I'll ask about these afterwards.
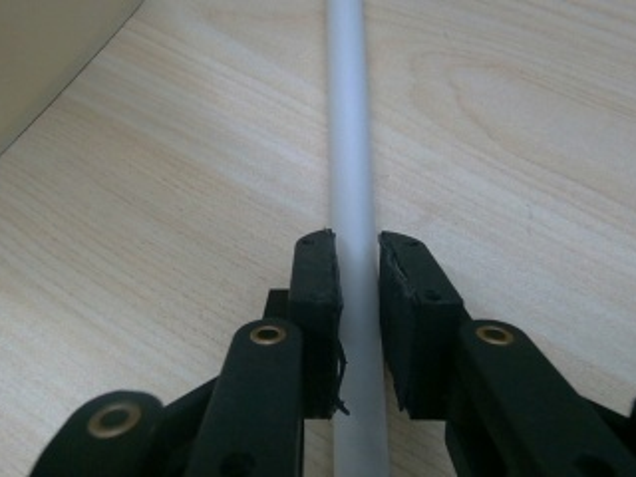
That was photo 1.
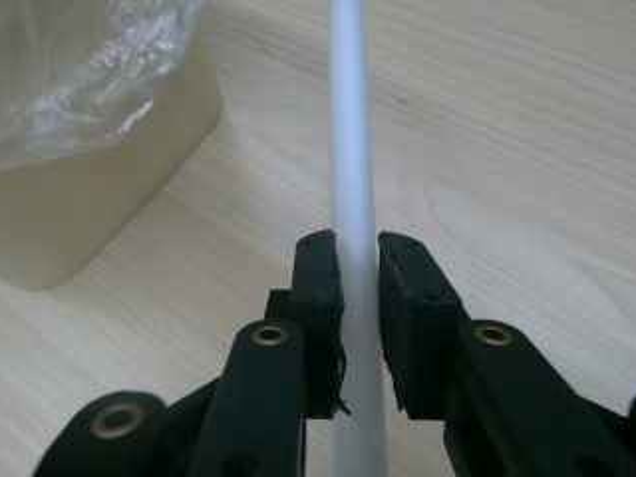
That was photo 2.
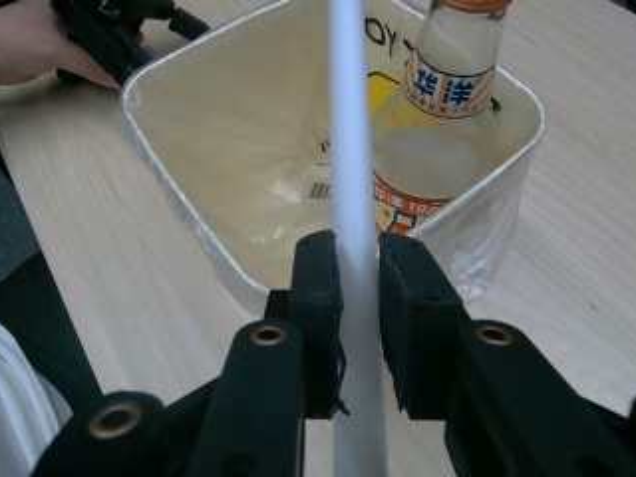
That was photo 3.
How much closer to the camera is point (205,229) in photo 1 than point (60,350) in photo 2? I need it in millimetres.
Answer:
55 mm.
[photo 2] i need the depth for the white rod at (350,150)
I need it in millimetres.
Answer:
112 mm.
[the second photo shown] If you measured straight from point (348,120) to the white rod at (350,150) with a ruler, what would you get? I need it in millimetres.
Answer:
10 mm.
